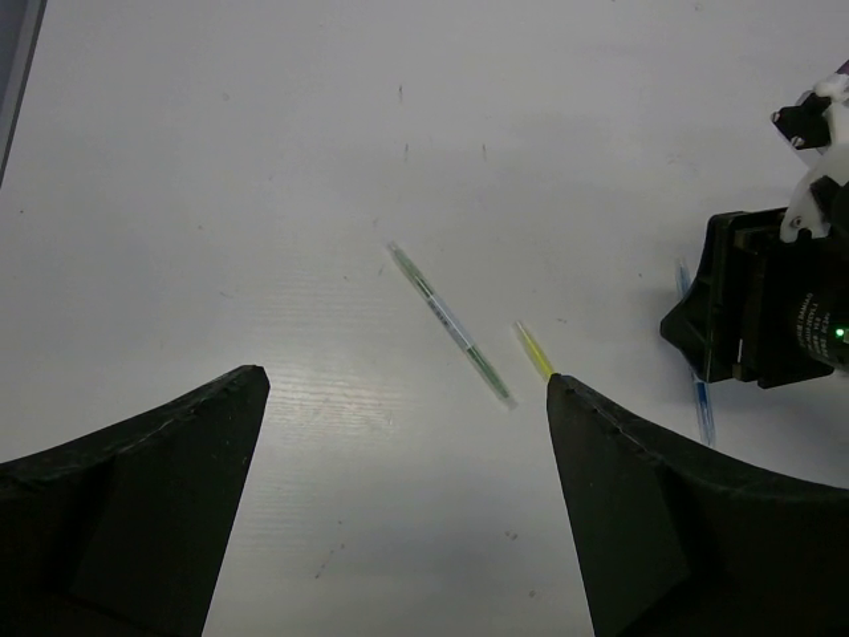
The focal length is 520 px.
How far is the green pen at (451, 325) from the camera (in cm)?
39.1
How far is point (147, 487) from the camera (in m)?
0.088
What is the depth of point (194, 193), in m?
0.396
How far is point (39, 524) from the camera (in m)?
0.064
